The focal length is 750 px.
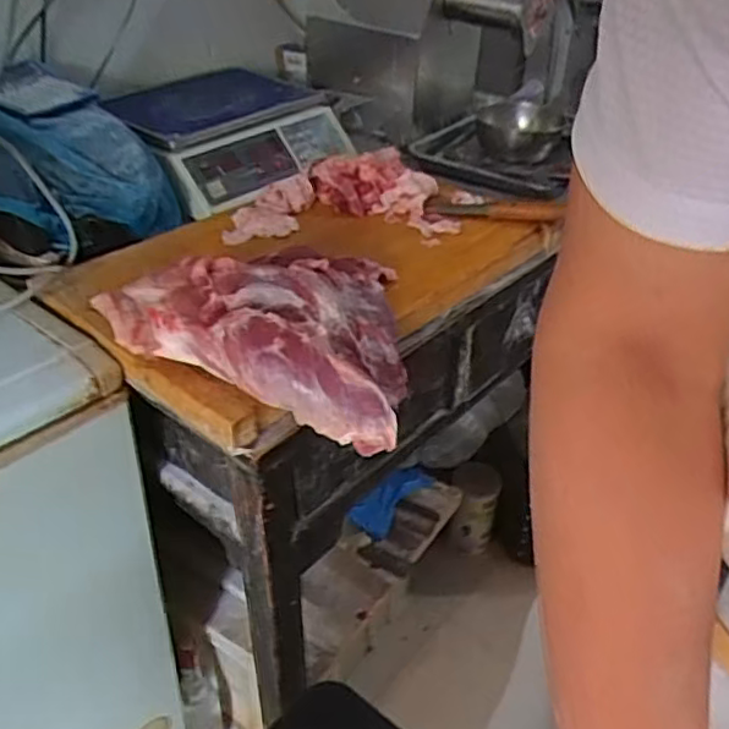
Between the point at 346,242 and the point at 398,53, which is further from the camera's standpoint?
the point at 398,53

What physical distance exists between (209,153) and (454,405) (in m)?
0.519

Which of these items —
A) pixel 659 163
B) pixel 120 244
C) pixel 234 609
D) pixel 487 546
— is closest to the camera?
pixel 659 163

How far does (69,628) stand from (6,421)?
33.1 cm

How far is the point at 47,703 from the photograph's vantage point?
91.5cm

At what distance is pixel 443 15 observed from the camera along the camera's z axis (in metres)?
1.434

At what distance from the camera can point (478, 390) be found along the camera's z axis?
112.6cm

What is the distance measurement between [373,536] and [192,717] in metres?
0.436

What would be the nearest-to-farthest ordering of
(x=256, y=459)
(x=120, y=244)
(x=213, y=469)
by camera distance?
(x=256, y=459) < (x=213, y=469) < (x=120, y=244)

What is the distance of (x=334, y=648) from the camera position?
1.172 metres

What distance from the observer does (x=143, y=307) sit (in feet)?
2.467

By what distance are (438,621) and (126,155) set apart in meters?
1.157

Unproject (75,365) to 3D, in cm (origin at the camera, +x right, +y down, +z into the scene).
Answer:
(-29.5, 0.1, 76.5)

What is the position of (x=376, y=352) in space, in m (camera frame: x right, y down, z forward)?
(0.012, -0.012, 0.751)

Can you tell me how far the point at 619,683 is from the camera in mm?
304

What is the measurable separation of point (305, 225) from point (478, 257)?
25.2cm

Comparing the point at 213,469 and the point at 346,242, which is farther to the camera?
the point at 346,242

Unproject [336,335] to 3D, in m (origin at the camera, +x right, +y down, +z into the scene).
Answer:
(-0.027, -0.028, 0.733)

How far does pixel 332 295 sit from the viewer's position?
2.530 ft

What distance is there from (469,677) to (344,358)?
0.958 meters

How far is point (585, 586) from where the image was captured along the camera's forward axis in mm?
316

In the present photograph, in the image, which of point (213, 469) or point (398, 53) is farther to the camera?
point (398, 53)

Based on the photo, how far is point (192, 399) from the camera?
2.375 ft
